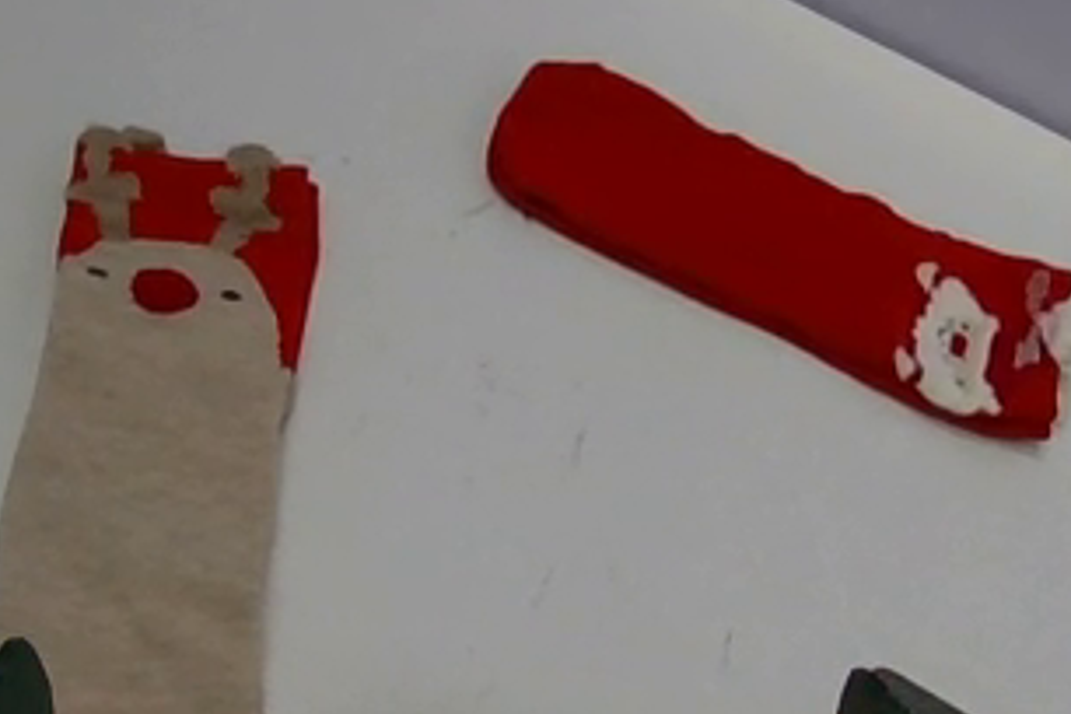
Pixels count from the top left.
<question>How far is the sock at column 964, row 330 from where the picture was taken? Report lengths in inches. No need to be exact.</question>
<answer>21in.</answer>
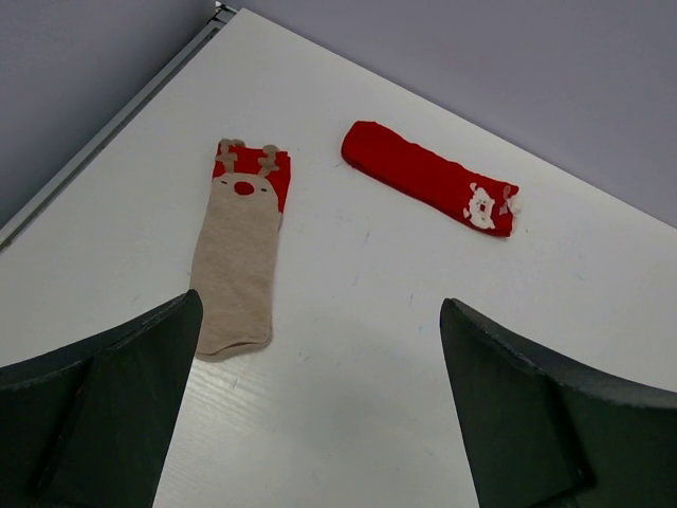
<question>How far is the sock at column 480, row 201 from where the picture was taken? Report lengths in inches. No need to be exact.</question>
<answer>21in.</answer>
